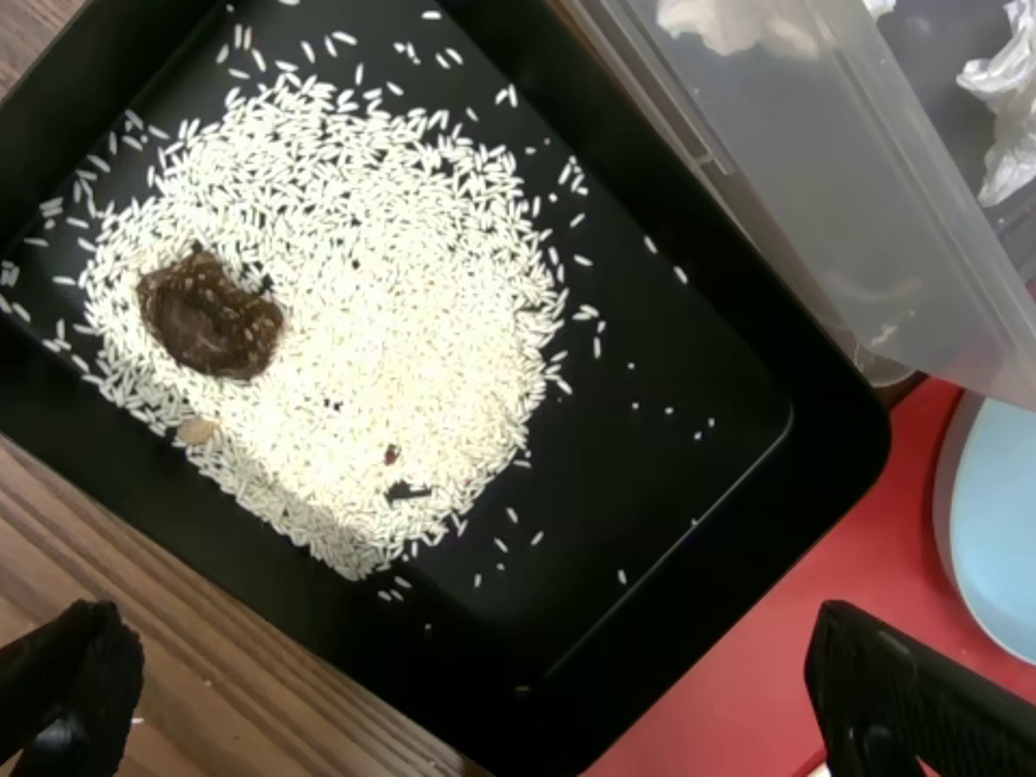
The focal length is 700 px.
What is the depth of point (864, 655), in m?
0.082
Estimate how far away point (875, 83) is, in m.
0.138
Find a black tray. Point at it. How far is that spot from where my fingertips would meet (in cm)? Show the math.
Where the fingertips would meet: at (468, 639), depth ≈ 9.5 cm
Black tray: at (532, 659), depth ≈ 28.3 cm
Forward = object depth - fingertip depth = 28.3 - 9.5 = 18.8 cm
Right of the fingertips ≈ 2.4 cm
Down from the fingertips ≈ 7.4 cm
Distance = √(forward² + right² + down²) = √(18.8² + 2.4² + 7.4²) = 20.3 cm
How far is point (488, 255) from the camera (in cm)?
23.8
